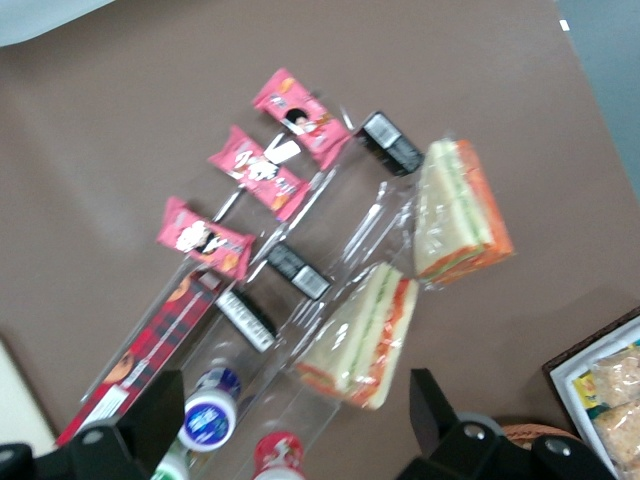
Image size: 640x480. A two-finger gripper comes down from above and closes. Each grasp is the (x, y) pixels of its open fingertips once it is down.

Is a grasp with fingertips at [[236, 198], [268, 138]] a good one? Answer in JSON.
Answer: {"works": true}

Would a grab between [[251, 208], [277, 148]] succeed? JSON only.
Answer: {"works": true}

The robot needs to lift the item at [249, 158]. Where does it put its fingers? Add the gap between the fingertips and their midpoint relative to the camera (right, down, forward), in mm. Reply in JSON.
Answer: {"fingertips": [[244, 197], [277, 154]], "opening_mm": 69, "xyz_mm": [-82, -84, 499]}

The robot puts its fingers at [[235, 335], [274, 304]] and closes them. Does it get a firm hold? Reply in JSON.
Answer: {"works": true}

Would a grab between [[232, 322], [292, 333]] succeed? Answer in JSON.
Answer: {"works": false, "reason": "blocked"}

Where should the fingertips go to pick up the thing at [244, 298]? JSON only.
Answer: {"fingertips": [[231, 328], [266, 298]]}

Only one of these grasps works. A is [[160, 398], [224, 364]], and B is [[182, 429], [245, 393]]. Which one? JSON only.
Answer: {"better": "B", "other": "slips"}

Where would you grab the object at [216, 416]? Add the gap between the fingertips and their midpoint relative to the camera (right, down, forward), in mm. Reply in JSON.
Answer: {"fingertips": [[190, 400], [246, 419]], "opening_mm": 62, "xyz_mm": [-112, 180, 405]}

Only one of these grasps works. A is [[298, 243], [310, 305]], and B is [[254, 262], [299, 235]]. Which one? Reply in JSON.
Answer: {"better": "B", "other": "blocked"}

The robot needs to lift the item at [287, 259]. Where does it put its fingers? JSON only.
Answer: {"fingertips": [[282, 286], [312, 251]]}

